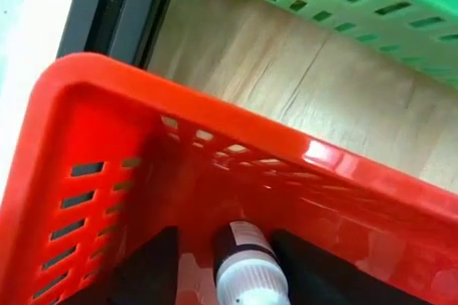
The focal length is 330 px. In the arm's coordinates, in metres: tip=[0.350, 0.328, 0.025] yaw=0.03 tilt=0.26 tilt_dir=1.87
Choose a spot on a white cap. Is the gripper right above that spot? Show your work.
White cap: at (251, 287)
Where the gripper would land: (226, 241)
Offset right in the picture ≈ 0.005 m
Offset up in the picture ≈ 0.001 m
Picture right, in the arm's axes = (cos(yaw), sin(yaw)) = (cos(0.03), sin(0.03)) = (1.000, 0.030)
Picture up, in the arm's axes = (-sin(yaw), cos(yaw)) = (-0.030, 1.000)
Move = offset right × picture right + offset up × picture up = 0.005 × (1.000, 0.030) + 0.001 × (-0.030, 1.000) = (0.005, 0.001) m
Goal = tip + move = (0.350, 0.328) + (0.005, 0.001) = (0.355, 0.329) m
Length of the move = √(0.005² + 0.001²) = 0.005 m
Lined up (within 0.02 m)? 0.005 < 0.02, so yes
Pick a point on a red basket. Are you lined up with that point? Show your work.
Red basket: at (114, 112)
Where the gripper would land: (226, 241)
Offset right in the picture ≈ -0.023 m
Offset up in the picture ≈ 0.039 m
Picture right, in the arm's axes = (cos(yaw), sin(yaw)) = (cos(0.03), sin(0.03)) = (1.000, 0.030)
Picture up, in the arm's axes = (-sin(yaw), cos(yaw)) = (-0.030, 1.000)
Move = offset right × picture right + offset up × picture up = -0.023 × (1.000, 0.030) + 0.039 × (-0.030, 1.000) = (-0.024, 0.038) m
Goal = tip + move = (0.350, 0.328) + (-0.024, 0.038) = (0.326, 0.366) m
Length of the move = √((-0.024)² + 0.038²) = 0.045 m
Lined up (within 0.02 m)? 0.045 ≥ 0.02, so no
